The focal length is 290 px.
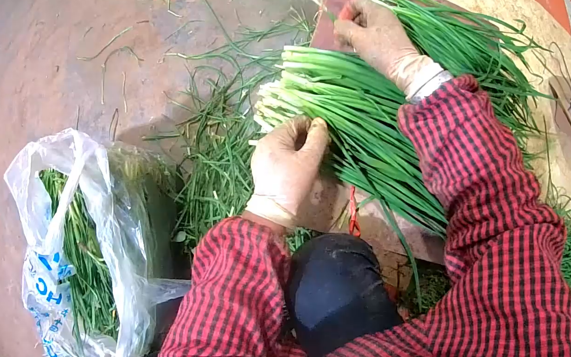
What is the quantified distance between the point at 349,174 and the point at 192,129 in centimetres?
51.6

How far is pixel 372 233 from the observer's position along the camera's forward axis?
39.9 centimetres

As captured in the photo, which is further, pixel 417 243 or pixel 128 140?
pixel 128 140

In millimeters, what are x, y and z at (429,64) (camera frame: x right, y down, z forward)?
(150, -123, 255)

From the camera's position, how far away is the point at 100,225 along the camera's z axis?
0.438 m

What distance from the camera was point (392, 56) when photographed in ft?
0.872

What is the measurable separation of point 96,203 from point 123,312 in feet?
0.686

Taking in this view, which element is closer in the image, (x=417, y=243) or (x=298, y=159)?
(x=298, y=159)

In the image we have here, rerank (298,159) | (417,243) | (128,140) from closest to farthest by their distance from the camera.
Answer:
1. (298,159)
2. (417,243)
3. (128,140)

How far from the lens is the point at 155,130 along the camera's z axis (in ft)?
2.474

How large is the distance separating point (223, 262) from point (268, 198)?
0.080m

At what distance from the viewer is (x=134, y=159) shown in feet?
1.739

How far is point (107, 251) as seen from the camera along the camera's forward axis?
1.440 ft

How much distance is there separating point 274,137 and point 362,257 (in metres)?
0.172

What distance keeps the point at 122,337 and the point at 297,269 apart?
0.399 meters

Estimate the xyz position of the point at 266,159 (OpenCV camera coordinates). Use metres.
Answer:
(-0.021, -0.020, 0.305)

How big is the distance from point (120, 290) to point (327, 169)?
0.425 meters

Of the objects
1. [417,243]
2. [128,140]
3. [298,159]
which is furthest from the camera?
[128,140]

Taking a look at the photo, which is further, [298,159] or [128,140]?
[128,140]

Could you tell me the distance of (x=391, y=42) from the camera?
0.870 feet

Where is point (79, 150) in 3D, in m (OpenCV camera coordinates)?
(-0.320, -0.052, 0.359)

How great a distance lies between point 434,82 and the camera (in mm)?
251

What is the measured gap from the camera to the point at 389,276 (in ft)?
2.282
